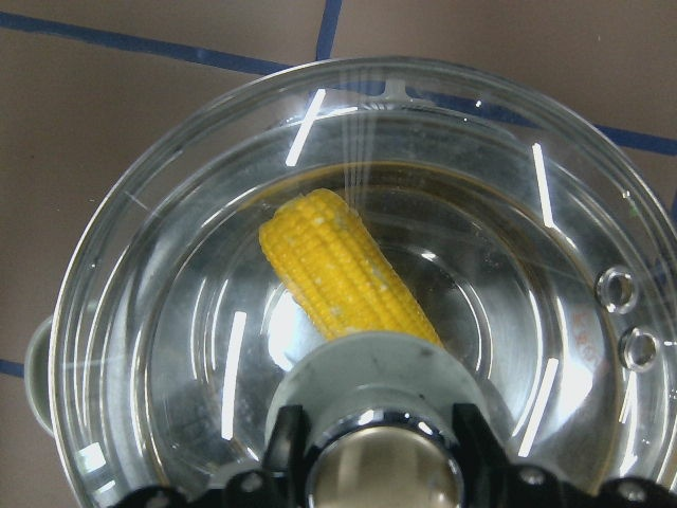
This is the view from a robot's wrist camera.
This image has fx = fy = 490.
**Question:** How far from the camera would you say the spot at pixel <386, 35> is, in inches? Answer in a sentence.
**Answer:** From the lens, the spot at pixel <386, 35> is about 11.9 in away.

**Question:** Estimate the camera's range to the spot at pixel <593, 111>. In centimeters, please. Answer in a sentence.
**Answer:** In camera coordinates, the spot at pixel <593, 111> has a depth of 30.0 cm.

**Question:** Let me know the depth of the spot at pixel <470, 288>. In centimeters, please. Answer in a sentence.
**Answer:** Relative to the camera, the spot at pixel <470, 288> sits at a depth of 27.8 cm.

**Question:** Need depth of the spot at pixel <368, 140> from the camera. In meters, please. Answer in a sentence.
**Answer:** In this image, the depth of the spot at pixel <368, 140> is roughly 0.211 m.

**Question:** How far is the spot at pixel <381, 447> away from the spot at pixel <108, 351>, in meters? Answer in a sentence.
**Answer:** Between the spot at pixel <381, 447> and the spot at pixel <108, 351>, the distance is 0.128 m.

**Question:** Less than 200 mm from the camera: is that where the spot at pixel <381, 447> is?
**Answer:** yes

